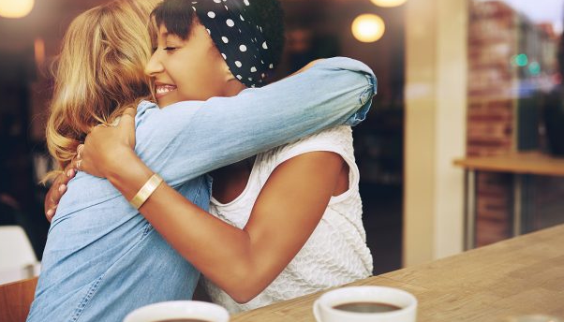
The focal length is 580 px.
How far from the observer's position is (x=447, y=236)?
12.3 ft

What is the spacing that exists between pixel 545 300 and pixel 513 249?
0.34 metres

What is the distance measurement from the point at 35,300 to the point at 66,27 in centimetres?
63

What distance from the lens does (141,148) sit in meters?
1.05

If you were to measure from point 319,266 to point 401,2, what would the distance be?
2.96 metres

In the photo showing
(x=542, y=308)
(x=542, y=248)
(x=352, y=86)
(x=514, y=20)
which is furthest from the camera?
(x=514, y=20)

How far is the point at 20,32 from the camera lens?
623 cm

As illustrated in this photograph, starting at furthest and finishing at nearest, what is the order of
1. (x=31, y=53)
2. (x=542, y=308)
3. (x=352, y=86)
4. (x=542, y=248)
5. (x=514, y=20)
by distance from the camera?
(x=31, y=53), (x=514, y=20), (x=542, y=248), (x=352, y=86), (x=542, y=308)

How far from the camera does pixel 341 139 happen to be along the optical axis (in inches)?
45.2

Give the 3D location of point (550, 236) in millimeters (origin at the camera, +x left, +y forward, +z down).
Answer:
(-664, 1451, 187)

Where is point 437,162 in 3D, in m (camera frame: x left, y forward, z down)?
(-0.98, 3.68, 0.01)

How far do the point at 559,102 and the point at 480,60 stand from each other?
0.53m

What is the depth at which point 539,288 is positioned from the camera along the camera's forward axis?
1051mm

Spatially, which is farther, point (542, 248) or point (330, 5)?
point (330, 5)

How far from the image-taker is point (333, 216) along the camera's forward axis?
3.95 ft

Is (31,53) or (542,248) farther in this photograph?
(31,53)

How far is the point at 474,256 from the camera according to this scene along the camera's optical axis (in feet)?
4.17

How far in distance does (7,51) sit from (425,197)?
5.17 meters

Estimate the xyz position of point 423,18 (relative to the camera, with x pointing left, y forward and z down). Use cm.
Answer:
(-89, 371, -90)

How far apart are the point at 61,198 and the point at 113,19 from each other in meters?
0.41

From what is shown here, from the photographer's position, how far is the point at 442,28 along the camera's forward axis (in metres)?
3.66

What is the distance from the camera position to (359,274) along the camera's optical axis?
128 centimetres

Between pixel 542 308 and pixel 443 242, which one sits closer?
pixel 542 308
